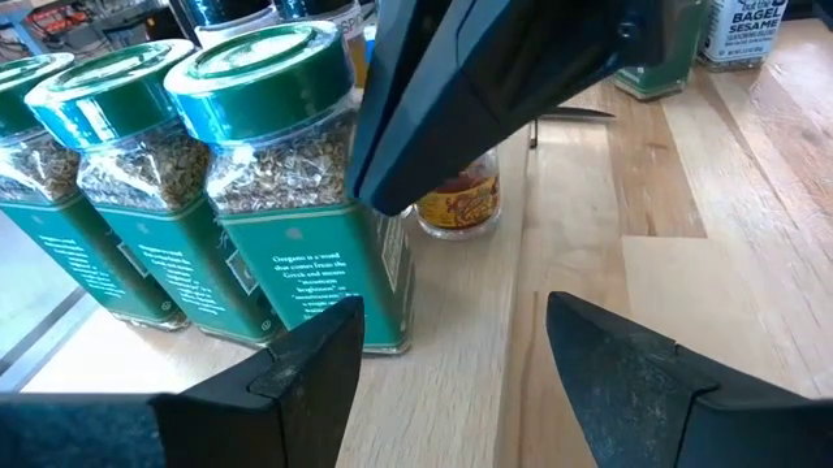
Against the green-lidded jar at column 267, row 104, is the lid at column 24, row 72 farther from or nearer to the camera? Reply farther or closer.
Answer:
Farther
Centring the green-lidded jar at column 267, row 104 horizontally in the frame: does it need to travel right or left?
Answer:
Right
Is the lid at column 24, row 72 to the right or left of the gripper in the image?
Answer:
Left
